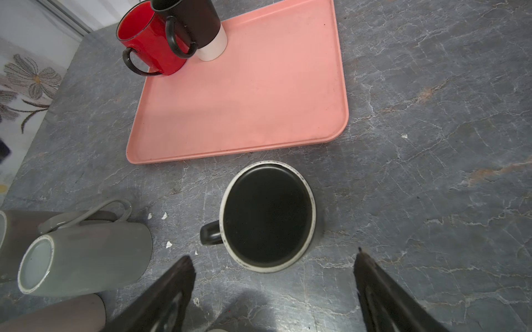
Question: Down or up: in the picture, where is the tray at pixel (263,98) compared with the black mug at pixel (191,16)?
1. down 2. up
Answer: 1

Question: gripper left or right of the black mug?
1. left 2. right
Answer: 2

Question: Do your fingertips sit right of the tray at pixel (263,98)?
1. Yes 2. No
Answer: 1

